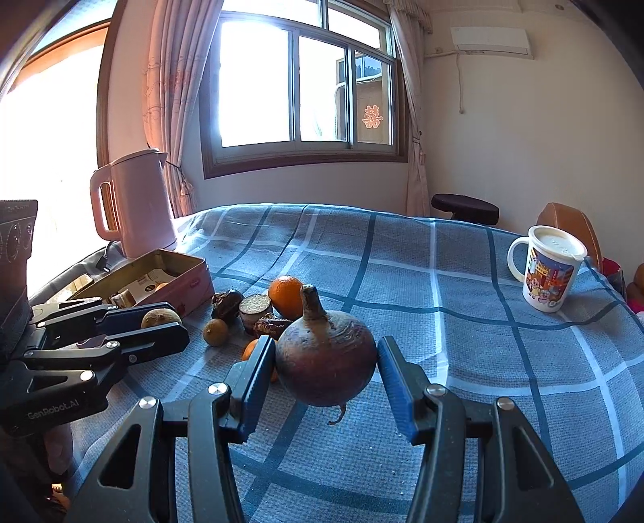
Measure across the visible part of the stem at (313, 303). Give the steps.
Physical size ~ 1.6 cm
Endpoints: (311, 285), (315, 319)
Size in pixels = sqrt((315 - 311)**2 + (319 - 285)**2) = 34 px
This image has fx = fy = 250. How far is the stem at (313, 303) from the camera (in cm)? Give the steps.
Distance = focal length * physical size / size in pixels = 250 * 1.6 / 34 = 11.8 cm
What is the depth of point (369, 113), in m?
1.773
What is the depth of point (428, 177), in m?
2.273
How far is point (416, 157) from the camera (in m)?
2.046
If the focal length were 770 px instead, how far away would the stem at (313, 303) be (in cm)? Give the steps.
Distance = focal length * physical size / size in pixels = 770 * 1.6 / 34 = 36.2 cm
